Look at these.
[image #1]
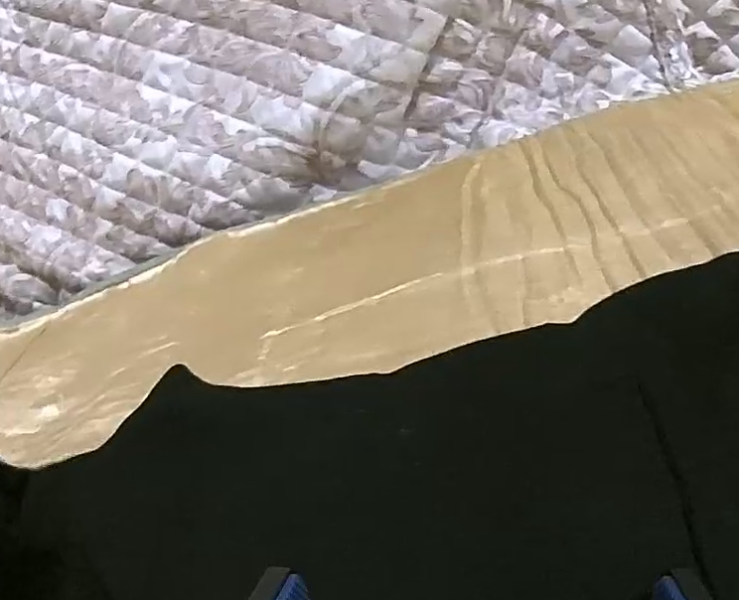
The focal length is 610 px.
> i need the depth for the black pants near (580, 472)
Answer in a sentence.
I'd say 14.5 centimetres.
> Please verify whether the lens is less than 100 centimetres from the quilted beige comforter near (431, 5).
Yep
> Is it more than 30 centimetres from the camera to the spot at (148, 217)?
Yep
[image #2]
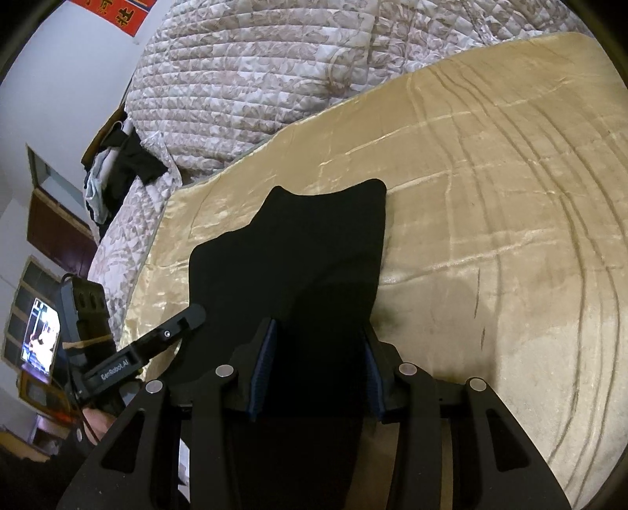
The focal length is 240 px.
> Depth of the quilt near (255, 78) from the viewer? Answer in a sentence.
Its depth is about 35.9 centimetres.
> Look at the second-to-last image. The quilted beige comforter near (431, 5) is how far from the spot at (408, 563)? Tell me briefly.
roughly 41.5 centimetres
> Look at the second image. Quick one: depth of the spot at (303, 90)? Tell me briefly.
Maybe 35.2 centimetres.
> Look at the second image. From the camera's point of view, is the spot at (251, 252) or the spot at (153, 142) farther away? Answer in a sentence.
The spot at (153, 142) lies farther out.
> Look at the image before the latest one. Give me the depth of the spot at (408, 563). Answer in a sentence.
It's roughly 14.6 centimetres from the lens.
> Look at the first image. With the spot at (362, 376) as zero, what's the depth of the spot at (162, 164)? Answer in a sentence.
The gap is 30.1 centimetres.
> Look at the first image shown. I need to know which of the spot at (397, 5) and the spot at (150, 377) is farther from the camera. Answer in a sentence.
The spot at (397, 5) is deeper.
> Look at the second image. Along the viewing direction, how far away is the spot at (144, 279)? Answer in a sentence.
I'd say 45.4 centimetres.
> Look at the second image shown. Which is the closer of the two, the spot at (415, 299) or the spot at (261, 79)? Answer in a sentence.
I'd say the spot at (415, 299).
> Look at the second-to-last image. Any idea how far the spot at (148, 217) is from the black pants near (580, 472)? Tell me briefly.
Somewhere around 50.7 centimetres.
